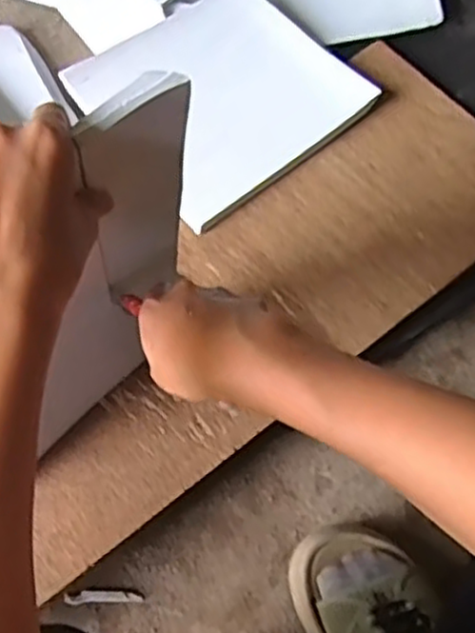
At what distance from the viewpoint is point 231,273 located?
0.62 m

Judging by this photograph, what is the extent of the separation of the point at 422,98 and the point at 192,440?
0.38 m

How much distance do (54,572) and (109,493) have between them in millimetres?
70

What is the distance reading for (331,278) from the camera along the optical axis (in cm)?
62.5

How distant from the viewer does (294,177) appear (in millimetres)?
665

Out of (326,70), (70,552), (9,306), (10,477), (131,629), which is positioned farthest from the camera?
(326,70)

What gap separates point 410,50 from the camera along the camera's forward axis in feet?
2.38

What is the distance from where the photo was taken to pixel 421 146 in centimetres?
67.9

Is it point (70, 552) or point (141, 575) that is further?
point (141, 575)

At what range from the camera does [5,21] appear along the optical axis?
0.80 meters

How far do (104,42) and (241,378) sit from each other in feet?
1.94

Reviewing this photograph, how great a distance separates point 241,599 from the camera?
0.61 meters

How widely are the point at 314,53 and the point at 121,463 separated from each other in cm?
39.9

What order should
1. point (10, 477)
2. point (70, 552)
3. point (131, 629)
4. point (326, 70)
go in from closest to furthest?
1. point (10, 477)
2. point (70, 552)
3. point (131, 629)
4. point (326, 70)

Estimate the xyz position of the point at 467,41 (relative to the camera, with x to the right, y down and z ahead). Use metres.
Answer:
(0.219, -0.263, 0.743)

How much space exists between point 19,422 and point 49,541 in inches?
12.08

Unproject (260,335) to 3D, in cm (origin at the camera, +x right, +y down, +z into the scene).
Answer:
(1.0, 0.9, 32.6)

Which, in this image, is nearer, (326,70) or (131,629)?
(131,629)

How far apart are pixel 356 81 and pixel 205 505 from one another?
0.40 meters

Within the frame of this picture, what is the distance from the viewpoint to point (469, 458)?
0.873ft

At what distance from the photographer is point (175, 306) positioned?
0.38 metres

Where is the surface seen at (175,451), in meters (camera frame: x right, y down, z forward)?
(-0.048, 0.106, 0.563)
